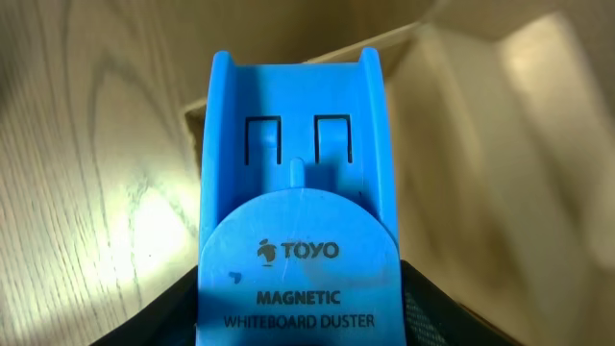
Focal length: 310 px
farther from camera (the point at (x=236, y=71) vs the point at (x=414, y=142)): the point at (x=414, y=142)
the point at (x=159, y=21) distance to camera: 10.8 inches
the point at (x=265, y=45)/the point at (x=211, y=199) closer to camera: the point at (x=211, y=199)
